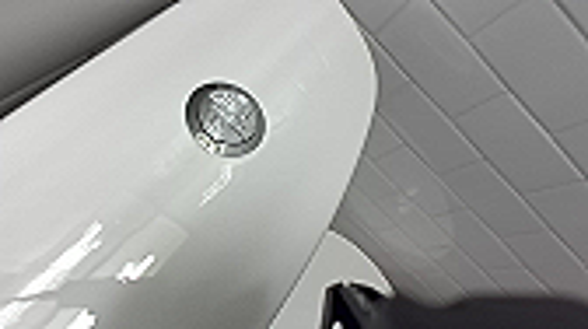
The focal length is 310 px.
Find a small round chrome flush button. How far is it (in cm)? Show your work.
Pixel: (225, 117)
Endpoints: (187, 120), (264, 120)
Size in the image = 264 − 187 = 77 px
Real size ≈ 5.4 cm
Depth = focal length × real size / size in the image = 310 × 5.4 / 77 = 21.7 cm
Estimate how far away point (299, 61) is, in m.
0.274
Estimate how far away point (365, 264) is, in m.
0.696
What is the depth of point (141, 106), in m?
0.196
